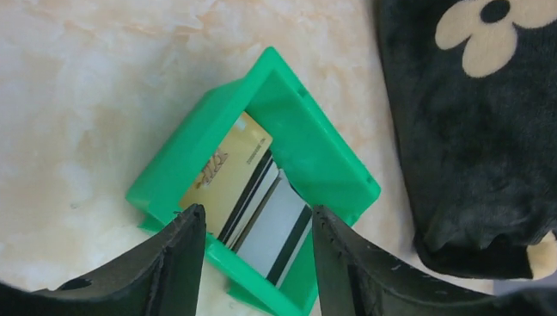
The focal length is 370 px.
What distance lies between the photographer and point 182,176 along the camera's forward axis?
180 millimetres

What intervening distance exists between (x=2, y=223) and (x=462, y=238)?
417 mm

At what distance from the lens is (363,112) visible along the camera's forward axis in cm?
40.6

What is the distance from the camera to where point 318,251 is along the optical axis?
0.428ft

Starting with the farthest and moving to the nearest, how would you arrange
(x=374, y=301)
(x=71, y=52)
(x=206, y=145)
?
(x=71, y=52)
(x=206, y=145)
(x=374, y=301)

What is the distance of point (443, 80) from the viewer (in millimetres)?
379

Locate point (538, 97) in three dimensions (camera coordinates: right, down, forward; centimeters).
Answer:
(22.6, -5.2, 33.4)

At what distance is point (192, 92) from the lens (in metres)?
0.272

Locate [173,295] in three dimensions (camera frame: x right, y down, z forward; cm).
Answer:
(-2.6, 3.4, 8.9)

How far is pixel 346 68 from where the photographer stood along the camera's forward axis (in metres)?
0.391

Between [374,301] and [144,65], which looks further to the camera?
[144,65]

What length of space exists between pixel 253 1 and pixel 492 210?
0.302 metres

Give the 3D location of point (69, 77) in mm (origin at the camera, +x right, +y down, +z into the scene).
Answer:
(-127, -48, 217)

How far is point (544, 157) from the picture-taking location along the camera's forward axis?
34.0cm

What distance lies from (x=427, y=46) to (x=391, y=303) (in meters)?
0.378

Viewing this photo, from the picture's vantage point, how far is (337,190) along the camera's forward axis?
30.1 cm

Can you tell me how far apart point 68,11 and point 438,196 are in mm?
374

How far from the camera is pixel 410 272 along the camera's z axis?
8.5 cm

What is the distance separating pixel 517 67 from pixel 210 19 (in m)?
0.272

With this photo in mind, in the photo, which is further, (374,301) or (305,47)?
(305,47)

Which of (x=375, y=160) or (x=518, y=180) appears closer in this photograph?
(x=518, y=180)

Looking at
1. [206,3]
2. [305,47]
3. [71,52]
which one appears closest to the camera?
[71,52]

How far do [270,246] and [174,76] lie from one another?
0.490ft
